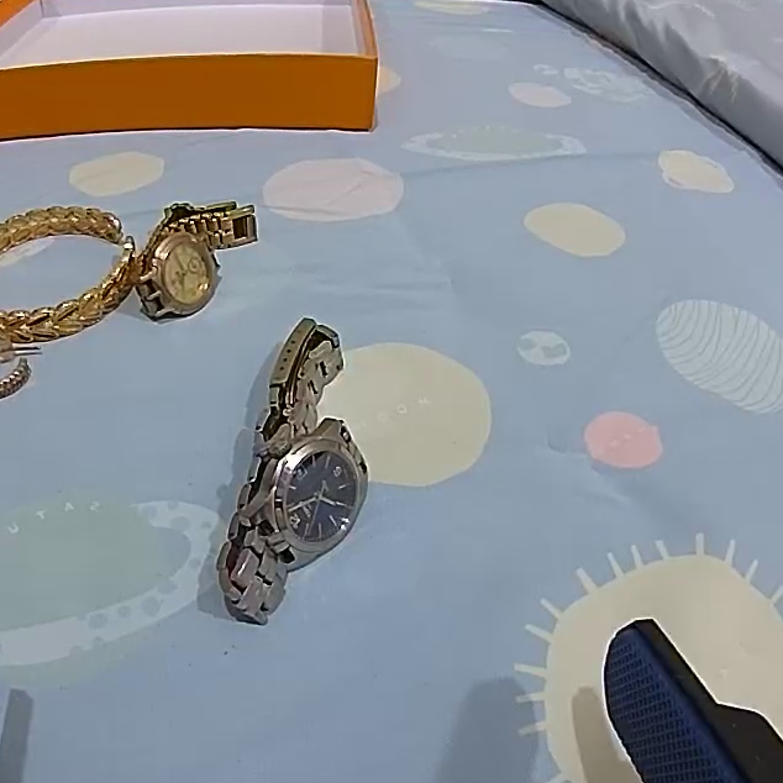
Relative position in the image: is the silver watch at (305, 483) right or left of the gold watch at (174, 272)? right
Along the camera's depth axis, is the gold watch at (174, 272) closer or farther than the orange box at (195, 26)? closer
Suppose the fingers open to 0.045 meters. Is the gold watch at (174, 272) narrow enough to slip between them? yes
